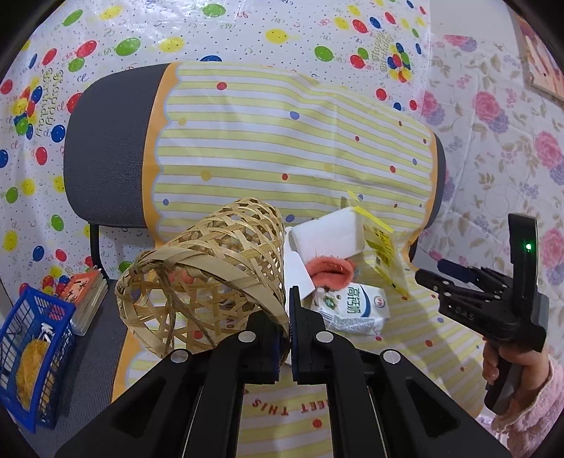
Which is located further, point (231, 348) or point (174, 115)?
point (174, 115)

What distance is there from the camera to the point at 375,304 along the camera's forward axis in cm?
27.1

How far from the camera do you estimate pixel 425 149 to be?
0.387 meters

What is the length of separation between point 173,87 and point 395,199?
17.50 inches

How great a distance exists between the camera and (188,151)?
0.854ft

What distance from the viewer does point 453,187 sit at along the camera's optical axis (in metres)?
0.536

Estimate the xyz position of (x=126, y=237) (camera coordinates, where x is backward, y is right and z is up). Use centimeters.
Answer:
(-37.5, -33.4, 0.5)

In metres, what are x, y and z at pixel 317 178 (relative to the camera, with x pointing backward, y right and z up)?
(-0.321, 0.051, 0.094)

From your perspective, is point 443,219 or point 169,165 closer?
point 169,165

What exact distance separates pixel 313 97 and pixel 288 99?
4.6cm

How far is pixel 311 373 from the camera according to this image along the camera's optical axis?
2.46 inches

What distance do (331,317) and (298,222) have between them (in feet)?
0.524

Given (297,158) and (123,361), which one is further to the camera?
(297,158)

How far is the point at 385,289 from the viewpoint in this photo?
37.8cm

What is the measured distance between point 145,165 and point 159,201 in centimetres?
5.8

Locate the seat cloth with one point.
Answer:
[294,428]

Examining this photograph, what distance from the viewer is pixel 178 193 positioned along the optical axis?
0.277 meters

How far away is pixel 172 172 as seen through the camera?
0.264 metres
